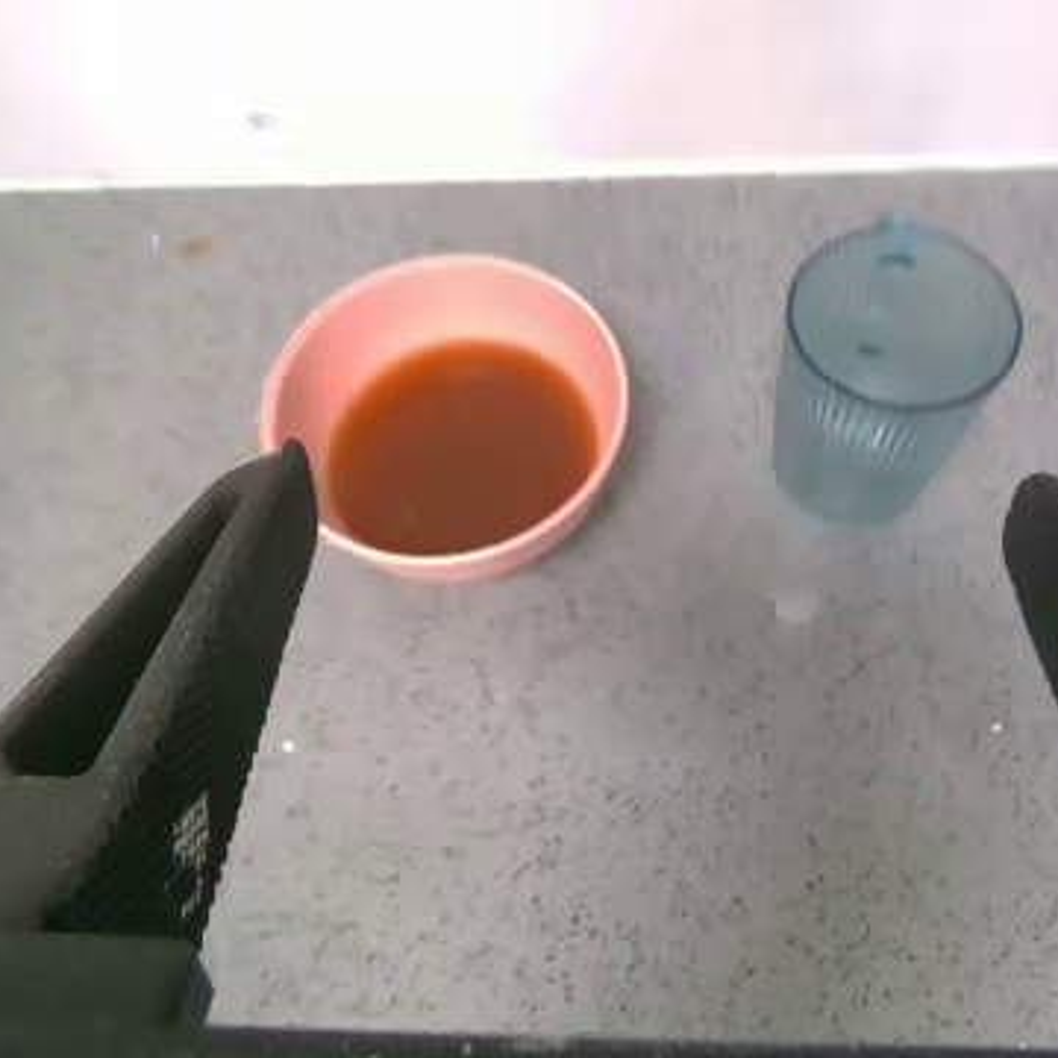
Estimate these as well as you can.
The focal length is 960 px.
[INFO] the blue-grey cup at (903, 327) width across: 80 mm
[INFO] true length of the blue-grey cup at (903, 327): 123 mm
